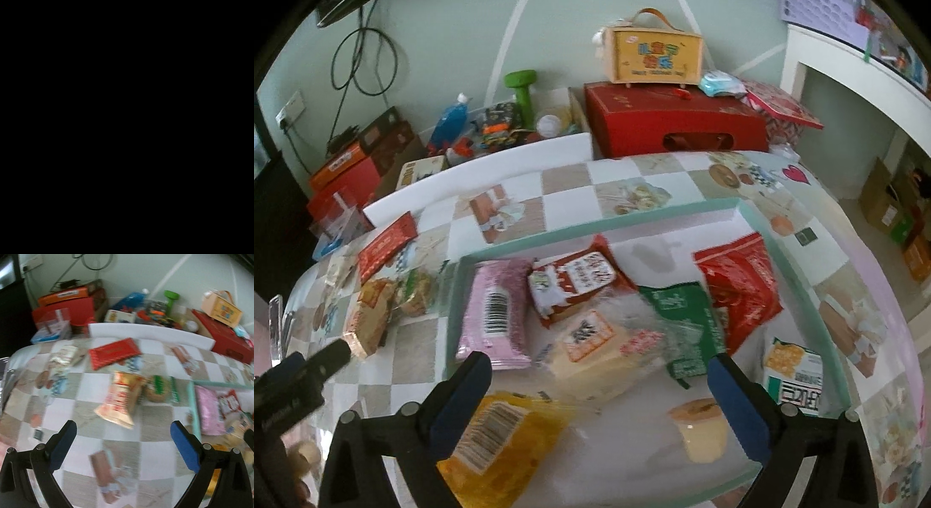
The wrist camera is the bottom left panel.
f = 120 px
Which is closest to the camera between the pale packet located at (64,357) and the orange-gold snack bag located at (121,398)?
the orange-gold snack bag
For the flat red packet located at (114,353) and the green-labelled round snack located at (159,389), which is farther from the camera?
the flat red packet
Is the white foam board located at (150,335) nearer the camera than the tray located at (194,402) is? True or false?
false
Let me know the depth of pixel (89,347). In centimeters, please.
about 28.5 cm
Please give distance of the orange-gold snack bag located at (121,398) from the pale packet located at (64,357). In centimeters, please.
about 17.5 cm
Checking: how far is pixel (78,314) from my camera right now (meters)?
about 0.378 m
